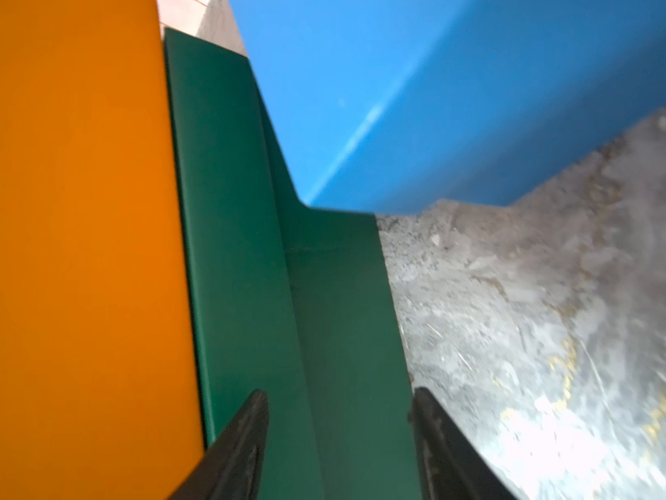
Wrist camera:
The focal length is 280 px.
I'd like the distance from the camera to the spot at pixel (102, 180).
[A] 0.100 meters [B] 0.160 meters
A

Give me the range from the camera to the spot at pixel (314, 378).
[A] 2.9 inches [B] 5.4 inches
B

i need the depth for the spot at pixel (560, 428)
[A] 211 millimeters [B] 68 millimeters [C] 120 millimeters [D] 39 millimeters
C

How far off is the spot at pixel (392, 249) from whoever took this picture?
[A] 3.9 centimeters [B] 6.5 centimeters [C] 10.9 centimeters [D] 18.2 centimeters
D

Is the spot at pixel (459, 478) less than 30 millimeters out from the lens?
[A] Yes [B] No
B

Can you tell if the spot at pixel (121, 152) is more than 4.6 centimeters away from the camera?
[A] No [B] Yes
B

